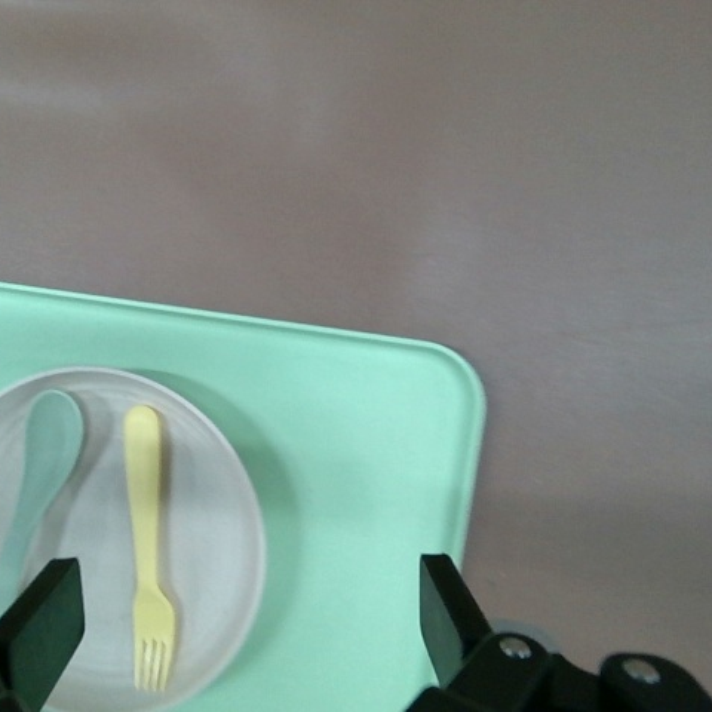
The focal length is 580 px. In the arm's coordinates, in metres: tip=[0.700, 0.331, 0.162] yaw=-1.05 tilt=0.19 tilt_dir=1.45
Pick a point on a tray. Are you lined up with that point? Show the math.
Tray: at (353, 429)
Spot straight below the gripper: (313, 463)
Error right in the picture ≈ 0.023 m
Error up in the picture ≈ 0.019 m
Picture right, in the arm's axes = (cos(yaw), sin(yaw)) = (cos(-1.05), sin(-1.05)) = (0.498, -0.867)
Picture up, in the arm's axes = (-sin(yaw), cos(yaw)) = (0.867, 0.498)
Move = error right × picture right + error up × picture up = 0.023 × (0.498, -0.867) + 0.019 × (0.867, 0.498) = (0.028, -0.010) m
Target = tip + move = (0.700, 0.331) + (0.028, -0.010) = (0.728, 0.321) m
Distance to move = √(0.028² + (-0.010)²) = 0.030 m
Lined up (within 0.02 m)? 0.030 ≥ 0.02, so no
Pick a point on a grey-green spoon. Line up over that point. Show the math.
Grey-green spoon: at (54, 422)
Spot straight below the gripper: (313, 463)
Error right in the picture ≈ -0.144 m
Error up in the picture ≈ 0.026 m
Picture right, in the arm's axes = (cos(yaw), sin(yaw)) = (cos(-1.05), sin(-1.05)) = (0.498, -0.867)
Picture up, in the arm's axes = (-sin(yaw), cos(yaw)) = (0.867, 0.498)
Move = error right × picture right + error up × picture up = -0.144 × (0.498, -0.867) + 0.026 × (0.867, 0.498) = (-0.049, 0.138) m
Target = tip + move = (0.700, 0.331) + (-0.049, 0.138) = (0.651, 0.469) m
Distance to move = √((-0.049)² + 0.138²) = 0.146 m
Already lined up (within 0.02 m)? 0.146 ≥ 0.02, so no
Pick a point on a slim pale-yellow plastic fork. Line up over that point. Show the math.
Slim pale-yellow plastic fork: at (143, 422)
Spot straight below the gripper: (313, 463)
Error right in the picture ≈ -0.095 m
Error up in the picture ≈ 0.025 m
Picture right, in the arm's axes = (cos(yaw), sin(yaw)) = (cos(-1.05), sin(-1.05)) = (0.498, -0.867)
Picture up, in the arm's axes = (-sin(yaw), cos(yaw)) = (0.867, 0.498)
Move = error right × picture right + error up × picture up = -0.095 × (0.498, -0.867) + 0.025 × (0.867, 0.498) = (-0.026, 0.095) m
Target = tip + move = (0.700, 0.331) + (-0.026, 0.095) = (0.674, 0.426) m
Distance to move = √((-0.026)² + 0.095²) = 0.098 m
Already lined up (within 0.02 m)? 0.098 ≥ 0.02, so no
